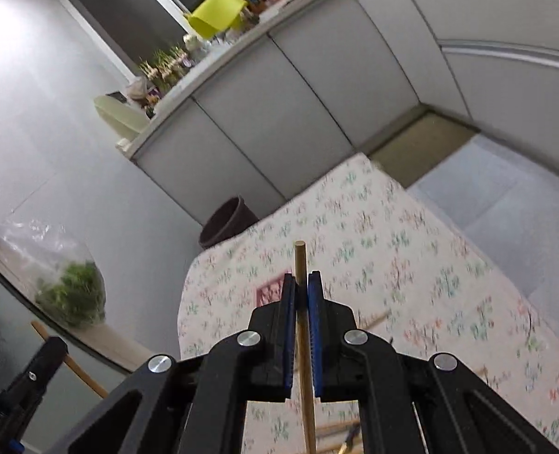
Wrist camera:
How far is the spot at pixel [137, 209] from where the picture was taken, in metres? Digits only.
1.00
What's the distance from my viewpoint to the spot at pixel [130, 89], in metres? Digits only.
1.37
Which is nearer in depth, the spot at pixel [379, 152] or the spot at pixel [370, 46]?
spot at pixel [370, 46]
Is the spot at pixel [221, 214] set back farther from the camera than the spot at pixel [132, 69]? Reply YES or NO.
NO.
Tell me the distance between the camera and the spot at pixel [99, 379]. Measure in metres. Digits only.
0.41
How far are the spot at pixel [370, 46] and the spot at pixel [132, 69] from each other, in metres? Digits only.
1.44
